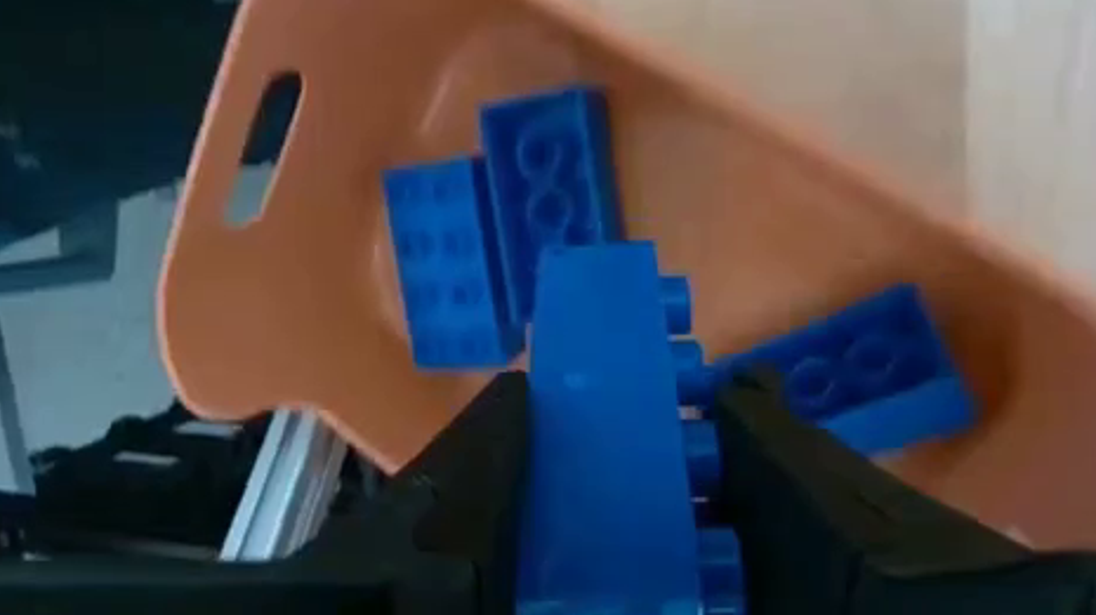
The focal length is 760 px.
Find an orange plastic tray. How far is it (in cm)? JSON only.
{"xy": [418, 34], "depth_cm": 22.4}
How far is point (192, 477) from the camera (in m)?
0.350
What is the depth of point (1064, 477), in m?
0.141
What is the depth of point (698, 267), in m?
0.227
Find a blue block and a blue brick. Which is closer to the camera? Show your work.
Blue block: at (465, 338), depth ≈ 24.9 cm
Blue brick: at (873, 385), depth ≈ 18.2 cm
Depths: 18.2 < 24.9
Closer to the camera: blue brick
